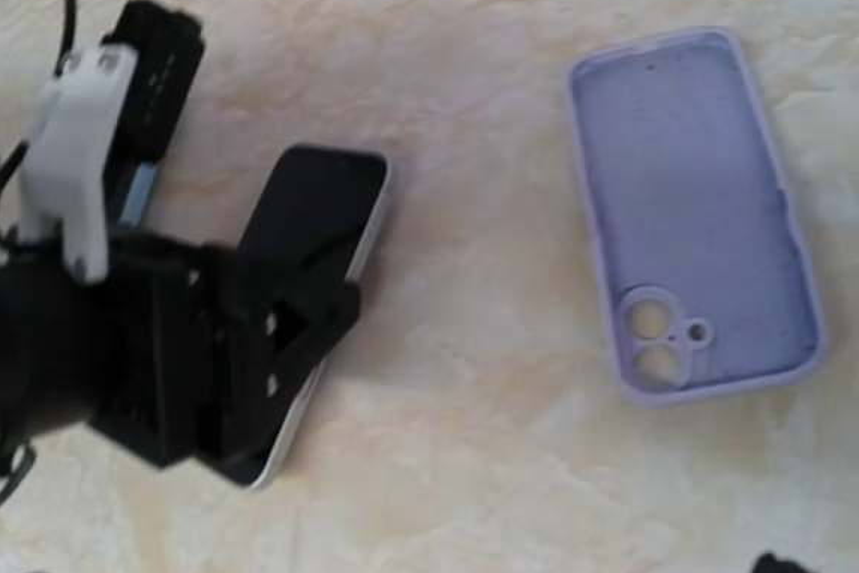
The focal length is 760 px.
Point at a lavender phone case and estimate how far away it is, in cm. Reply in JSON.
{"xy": [696, 231], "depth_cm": 28.1}
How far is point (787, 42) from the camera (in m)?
0.300
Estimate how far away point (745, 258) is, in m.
0.269
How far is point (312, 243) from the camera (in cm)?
32.5
